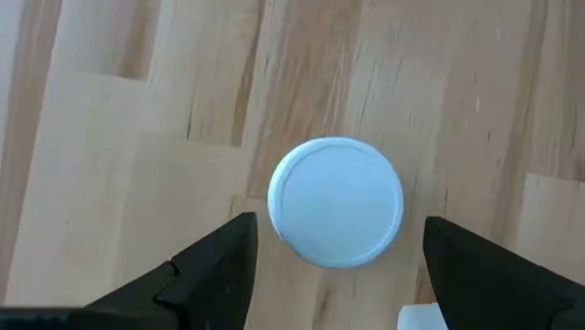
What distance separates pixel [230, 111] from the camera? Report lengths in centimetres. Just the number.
17.4
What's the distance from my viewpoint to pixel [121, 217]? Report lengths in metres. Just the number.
0.172
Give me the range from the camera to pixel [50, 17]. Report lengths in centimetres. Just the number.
17.7
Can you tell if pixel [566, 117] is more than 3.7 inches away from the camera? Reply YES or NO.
YES
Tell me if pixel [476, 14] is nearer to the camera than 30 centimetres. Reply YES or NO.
YES
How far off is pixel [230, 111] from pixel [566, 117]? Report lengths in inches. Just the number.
6.2
